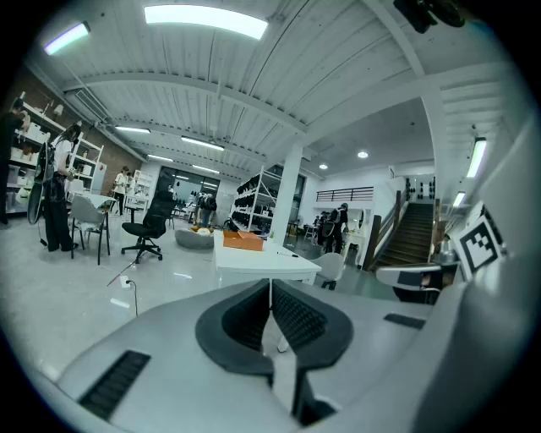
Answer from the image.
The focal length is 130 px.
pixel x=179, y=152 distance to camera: 165 in.
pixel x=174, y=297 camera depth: 42 in.
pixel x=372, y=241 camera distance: 100 in.
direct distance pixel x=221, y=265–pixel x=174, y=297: 48 in.
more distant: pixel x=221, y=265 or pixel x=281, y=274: Pixel x=281, y=274.
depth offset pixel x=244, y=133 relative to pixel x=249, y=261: 91 in.
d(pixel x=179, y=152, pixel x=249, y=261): 227 in.
